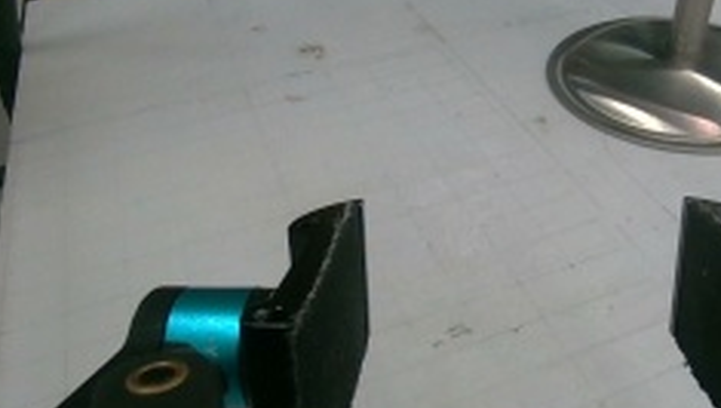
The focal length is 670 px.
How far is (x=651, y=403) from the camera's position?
20.6 centimetres

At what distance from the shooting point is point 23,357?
258mm

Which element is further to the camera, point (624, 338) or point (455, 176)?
point (455, 176)

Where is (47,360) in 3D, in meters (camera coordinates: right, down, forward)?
(-0.111, 0.057, 0.255)

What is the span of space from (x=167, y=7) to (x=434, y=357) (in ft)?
1.186

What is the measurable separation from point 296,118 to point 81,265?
13.0 cm

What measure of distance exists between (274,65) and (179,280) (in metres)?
0.177

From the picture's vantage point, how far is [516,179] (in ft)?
0.998

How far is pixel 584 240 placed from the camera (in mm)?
268

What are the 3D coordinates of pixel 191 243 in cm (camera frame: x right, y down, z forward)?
(-7.0, 1.7, 29.5)

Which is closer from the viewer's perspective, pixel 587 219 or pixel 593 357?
pixel 593 357

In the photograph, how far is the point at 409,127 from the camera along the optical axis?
348 millimetres

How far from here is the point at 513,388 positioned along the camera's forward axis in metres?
0.219

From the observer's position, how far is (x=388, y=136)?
0.343 meters

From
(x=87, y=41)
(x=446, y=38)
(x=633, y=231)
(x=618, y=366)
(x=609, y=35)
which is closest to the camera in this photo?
(x=618, y=366)

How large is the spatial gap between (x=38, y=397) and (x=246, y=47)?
0.256 m

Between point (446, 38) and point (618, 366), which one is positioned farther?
point (446, 38)

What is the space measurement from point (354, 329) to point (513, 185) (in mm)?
214

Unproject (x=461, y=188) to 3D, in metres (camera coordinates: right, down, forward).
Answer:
(0.047, -0.007, 0.303)

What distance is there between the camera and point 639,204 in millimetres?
282

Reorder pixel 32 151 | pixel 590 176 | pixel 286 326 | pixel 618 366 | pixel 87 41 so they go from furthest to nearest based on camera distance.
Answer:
pixel 87 41, pixel 32 151, pixel 590 176, pixel 618 366, pixel 286 326

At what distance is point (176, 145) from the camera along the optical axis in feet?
1.168

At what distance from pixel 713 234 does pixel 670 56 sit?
0.303 m
